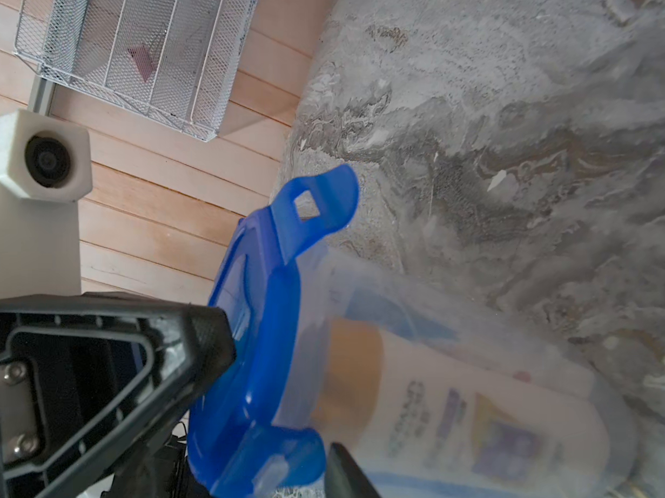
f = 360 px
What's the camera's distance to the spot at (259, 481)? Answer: The camera is 9.2cm from the spot at (259, 481).
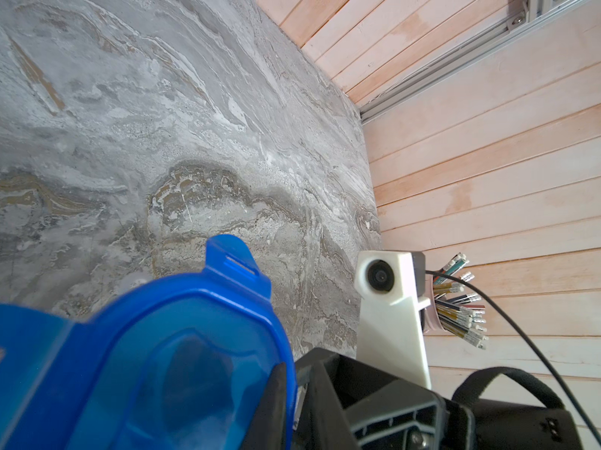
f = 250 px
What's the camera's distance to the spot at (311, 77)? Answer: The camera is 48.7cm from the spot at (311, 77).
